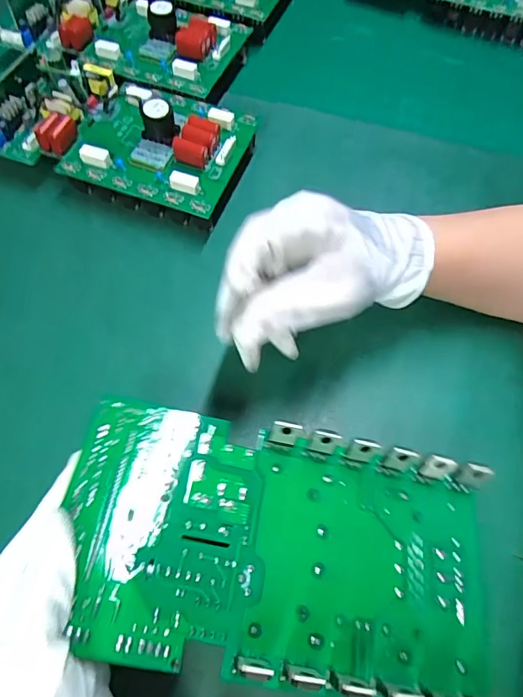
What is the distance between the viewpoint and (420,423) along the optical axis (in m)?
0.320

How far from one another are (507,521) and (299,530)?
140 millimetres

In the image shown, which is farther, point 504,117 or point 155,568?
point 504,117

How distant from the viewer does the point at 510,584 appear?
0.880 feet

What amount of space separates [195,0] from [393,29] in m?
0.237

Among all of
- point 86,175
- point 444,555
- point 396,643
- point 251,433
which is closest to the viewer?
point 396,643

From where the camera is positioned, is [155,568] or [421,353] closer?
[155,568]

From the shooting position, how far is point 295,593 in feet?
0.755

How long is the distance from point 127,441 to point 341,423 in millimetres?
148

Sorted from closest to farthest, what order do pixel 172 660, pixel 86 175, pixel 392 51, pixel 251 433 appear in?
1. pixel 172 660
2. pixel 251 433
3. pixel 86 175
4. pixel 392 51

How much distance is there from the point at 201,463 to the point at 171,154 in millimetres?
259

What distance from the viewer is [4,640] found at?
0.593 feet

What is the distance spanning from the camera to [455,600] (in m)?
0.244

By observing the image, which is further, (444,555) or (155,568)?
(444,555)

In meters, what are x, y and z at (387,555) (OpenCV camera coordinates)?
(0.071, 0.116, 0.250)

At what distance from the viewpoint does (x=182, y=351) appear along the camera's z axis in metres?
0.331

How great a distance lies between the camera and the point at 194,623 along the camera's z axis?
21.3cm

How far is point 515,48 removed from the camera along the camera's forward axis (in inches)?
21.51

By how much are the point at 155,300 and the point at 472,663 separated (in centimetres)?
30.4

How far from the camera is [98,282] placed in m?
0.358

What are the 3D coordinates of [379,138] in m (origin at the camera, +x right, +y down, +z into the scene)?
(0.115, -0.204, 0.456)

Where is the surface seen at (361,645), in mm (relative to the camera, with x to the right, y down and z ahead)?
(50, 150, 223)

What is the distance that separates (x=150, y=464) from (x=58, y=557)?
2.45 inches
